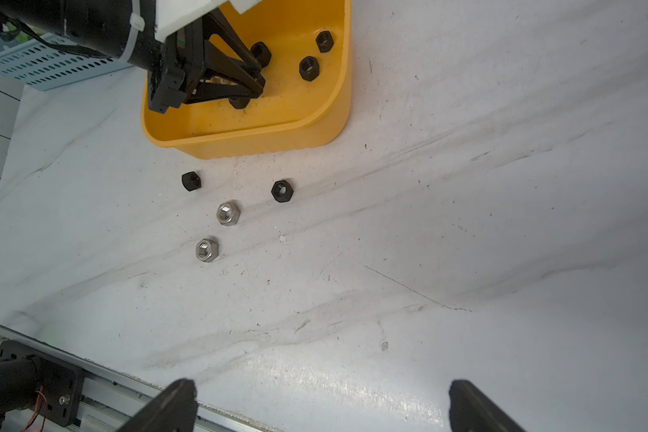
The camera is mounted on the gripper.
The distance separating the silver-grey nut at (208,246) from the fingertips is 26.2 cm.
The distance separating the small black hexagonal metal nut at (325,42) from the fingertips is 33.0 cm.
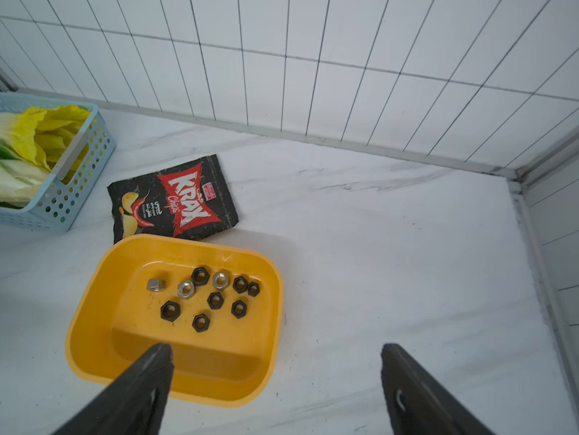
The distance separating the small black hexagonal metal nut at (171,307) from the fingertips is 30.9 cm.
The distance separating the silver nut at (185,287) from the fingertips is 30.8 cm.
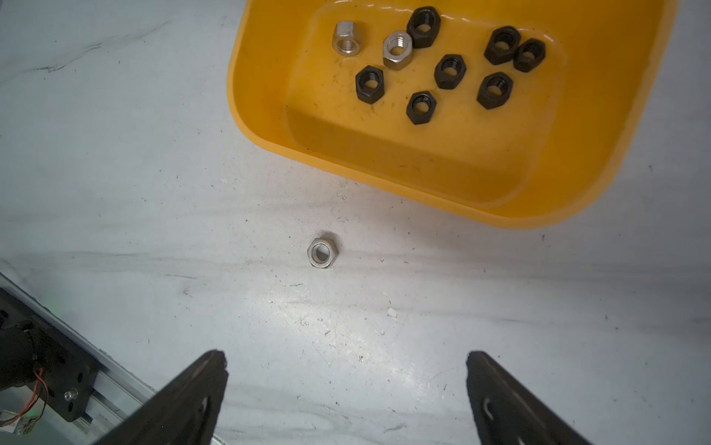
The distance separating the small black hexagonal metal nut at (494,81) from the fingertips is 21.3 cm.
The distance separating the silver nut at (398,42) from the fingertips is 22.9 cm.
